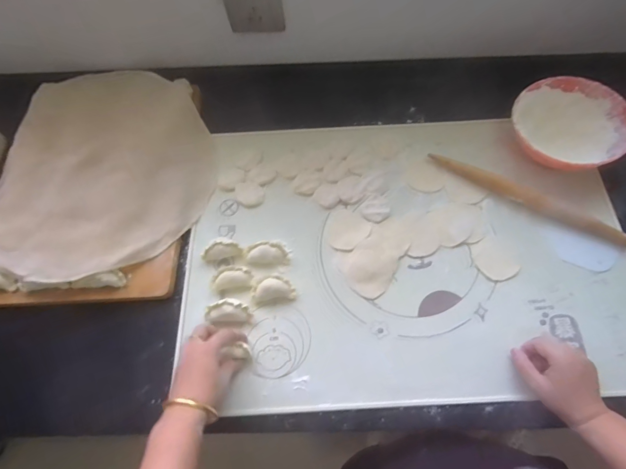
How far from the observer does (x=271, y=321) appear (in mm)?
515

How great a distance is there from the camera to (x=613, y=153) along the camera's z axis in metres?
0.51

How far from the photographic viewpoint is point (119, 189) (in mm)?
582

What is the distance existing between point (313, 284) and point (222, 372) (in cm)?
16.4

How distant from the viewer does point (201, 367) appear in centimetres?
42.6

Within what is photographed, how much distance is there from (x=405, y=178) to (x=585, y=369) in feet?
1.15

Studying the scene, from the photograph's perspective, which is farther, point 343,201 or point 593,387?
point 343,201

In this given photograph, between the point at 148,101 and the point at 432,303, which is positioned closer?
the point at 432,303

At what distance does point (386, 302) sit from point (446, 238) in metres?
0.13

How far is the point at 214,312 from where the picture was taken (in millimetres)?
507

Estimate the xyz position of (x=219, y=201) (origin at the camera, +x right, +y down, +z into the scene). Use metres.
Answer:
(-0.147, -0.053, 0.598)

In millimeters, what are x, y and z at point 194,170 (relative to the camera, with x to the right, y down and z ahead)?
(-190, -103, 612)

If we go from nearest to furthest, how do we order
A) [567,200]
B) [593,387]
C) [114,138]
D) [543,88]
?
[593,387]
[567,200]
[543,88]
[114,138]

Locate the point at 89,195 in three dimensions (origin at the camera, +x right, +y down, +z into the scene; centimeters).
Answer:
(-33.0, -5.8, 57.4)

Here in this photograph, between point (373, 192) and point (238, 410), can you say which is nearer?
point (238, 410)

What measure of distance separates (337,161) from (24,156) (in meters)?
0.50

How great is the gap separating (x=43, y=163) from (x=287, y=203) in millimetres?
382

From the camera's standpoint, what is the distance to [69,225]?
0.55m

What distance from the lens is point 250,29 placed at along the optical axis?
0.60 meters

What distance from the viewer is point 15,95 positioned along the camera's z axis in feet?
2.27

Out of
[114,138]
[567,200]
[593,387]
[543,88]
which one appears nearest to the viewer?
[593,387]

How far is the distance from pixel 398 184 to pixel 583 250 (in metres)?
0.28

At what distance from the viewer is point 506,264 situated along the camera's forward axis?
0.51 m
